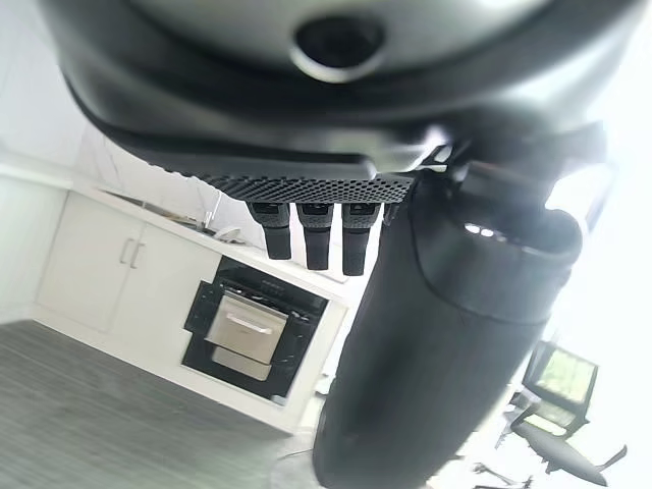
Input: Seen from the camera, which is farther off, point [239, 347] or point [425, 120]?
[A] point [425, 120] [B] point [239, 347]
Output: B
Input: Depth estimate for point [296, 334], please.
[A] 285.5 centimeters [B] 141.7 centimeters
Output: B
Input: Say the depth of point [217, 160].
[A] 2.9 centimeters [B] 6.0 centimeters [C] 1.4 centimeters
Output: B
